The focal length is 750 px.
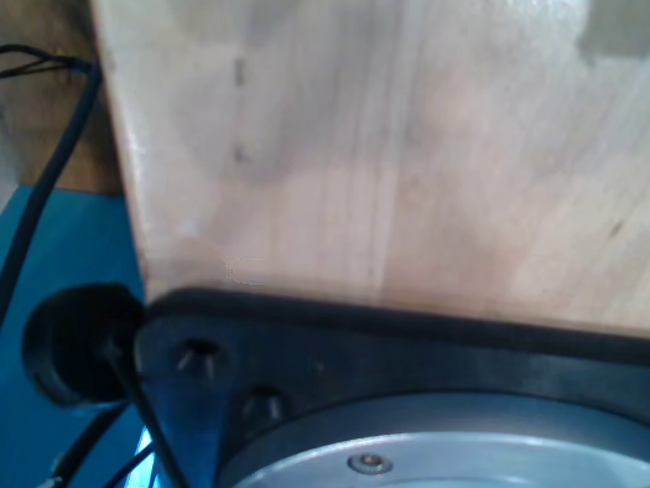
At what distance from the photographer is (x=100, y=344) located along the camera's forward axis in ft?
0.49

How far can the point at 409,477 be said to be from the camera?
0.14m

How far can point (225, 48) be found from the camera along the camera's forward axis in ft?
0.34

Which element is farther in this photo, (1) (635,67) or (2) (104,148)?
(2) (104,148)

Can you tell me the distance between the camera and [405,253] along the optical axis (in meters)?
0.12

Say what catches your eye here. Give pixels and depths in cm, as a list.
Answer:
- black base plate (442, 357): 13.4 cm
- wooden board (419, 120): 10.7 cm

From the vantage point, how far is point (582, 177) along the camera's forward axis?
0.11 meters

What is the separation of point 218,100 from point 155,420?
0.07 m

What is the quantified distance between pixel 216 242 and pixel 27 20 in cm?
109.1

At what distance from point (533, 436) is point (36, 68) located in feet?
3.81

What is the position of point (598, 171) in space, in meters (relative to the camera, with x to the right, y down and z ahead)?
(0.040, -0.011, 0.110)

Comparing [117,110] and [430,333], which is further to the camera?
[430,333]

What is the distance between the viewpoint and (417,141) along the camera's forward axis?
10.9 cm

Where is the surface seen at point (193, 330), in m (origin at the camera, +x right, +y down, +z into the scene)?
(-0.024, 0.016, 0.137)

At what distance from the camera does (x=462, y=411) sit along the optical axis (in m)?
0.13

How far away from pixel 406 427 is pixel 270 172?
0.05 m

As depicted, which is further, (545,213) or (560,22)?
(545,213)

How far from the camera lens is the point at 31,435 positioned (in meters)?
0.98
